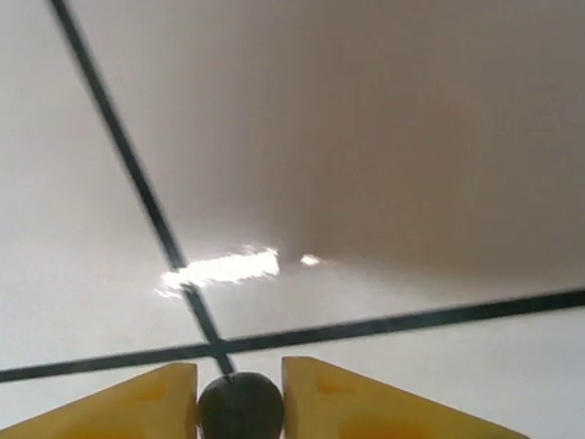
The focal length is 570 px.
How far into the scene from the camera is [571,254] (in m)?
0.10

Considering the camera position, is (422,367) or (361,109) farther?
(422,367)

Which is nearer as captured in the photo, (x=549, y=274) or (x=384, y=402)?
(x=384, y=402)

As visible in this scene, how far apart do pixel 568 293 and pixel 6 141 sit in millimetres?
114

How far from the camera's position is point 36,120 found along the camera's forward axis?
0.371 ft

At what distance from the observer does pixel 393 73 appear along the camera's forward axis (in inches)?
3.70

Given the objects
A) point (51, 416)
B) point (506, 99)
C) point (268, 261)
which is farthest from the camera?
point (268, 261)

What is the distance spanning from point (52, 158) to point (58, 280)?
0.103ft

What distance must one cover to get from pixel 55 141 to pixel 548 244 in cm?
9.5

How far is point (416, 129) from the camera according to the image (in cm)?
9.7

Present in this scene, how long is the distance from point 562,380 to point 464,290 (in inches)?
0.99

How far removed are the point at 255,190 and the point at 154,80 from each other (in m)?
0.03

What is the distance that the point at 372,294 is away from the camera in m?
0.11

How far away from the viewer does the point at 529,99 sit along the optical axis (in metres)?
0.09

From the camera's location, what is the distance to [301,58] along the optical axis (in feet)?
0.32

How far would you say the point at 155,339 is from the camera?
132 millimetres

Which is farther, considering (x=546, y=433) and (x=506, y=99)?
(x=546, y=433)

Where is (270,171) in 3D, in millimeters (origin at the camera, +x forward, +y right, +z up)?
(107, -4, 9)

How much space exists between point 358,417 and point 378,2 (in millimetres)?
61

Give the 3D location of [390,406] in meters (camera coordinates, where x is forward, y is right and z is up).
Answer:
(0.075, 0.012, -0.023)

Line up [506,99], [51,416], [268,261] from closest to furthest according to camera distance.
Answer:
[51,416], [506,99], [268,261]

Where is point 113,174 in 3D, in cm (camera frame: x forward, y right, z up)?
(11.5, -3.7, 0.9)

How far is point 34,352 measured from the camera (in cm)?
14.5
